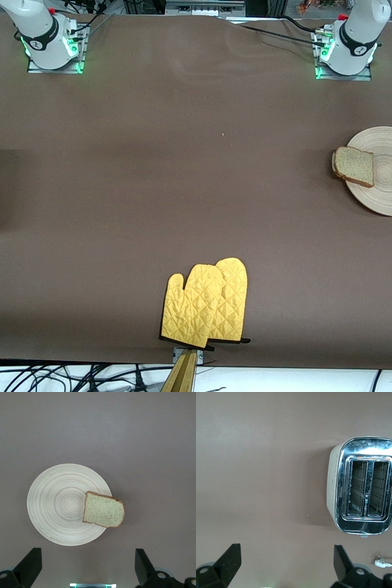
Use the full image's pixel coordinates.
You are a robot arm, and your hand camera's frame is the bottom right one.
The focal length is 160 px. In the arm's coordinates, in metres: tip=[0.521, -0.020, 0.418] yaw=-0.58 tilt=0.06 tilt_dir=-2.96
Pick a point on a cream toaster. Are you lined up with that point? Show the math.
Cream toaster: pixel (367, 486)
Going straight down, the gripper lands at: (299, 489)
Offset right in the image ≈ 0.177 m
Offset up in the image ≈ 0.031 m
Image right, in the arm's axes = (cos(yaw), sin(yaw)) = (cos(-0.58), sin(-0.58)) = (0.836, -0.548)
Image up, in the arm's axes = (-sin(yaw), cos(yaw)) = (0.548, 0.836)
Move = offset right × image right + offset up × image up = 0.177 × (0.836, -0.548) + 0.031 × (0.548, 0.836) = (0.165, -0.071) m
Target = tip + move = (0.521, -0.020) + (0.165, -0.071) = (0.686, -0.091) m
Length of the move = √(0.165² + (-0.071)²) = 0.180 m
Lined up (within 0.02 m)? 0.180 ≥ 0.02, so no
